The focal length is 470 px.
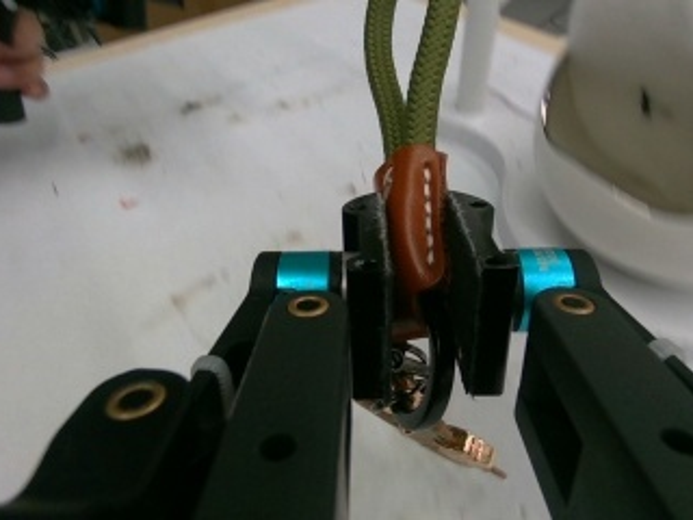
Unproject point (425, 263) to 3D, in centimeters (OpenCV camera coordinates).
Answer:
(1.7, 0.1, 10.2)

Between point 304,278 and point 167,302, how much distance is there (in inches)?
6.70

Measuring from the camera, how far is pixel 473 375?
0.092 m

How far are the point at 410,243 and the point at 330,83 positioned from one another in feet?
1.057

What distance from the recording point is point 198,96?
39.0 centimetres

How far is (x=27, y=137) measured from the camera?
365mm

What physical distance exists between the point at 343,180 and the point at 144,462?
258 millimetres

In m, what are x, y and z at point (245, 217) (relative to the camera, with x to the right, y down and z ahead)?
(-0.059, -0.025, 0.281)

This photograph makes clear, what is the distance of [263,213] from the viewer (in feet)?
0.926

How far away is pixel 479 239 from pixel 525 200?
0.562ft

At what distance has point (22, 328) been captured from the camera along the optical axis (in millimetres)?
238

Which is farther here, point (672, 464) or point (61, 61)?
point (61, 61)

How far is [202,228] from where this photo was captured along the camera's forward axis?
277 millimetres

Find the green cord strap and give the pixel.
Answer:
[412,224]

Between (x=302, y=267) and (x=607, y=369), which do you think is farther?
(x=302, y=267)

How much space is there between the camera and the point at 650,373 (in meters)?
0.059

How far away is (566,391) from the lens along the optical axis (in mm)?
64

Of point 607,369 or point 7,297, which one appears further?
point 7,297
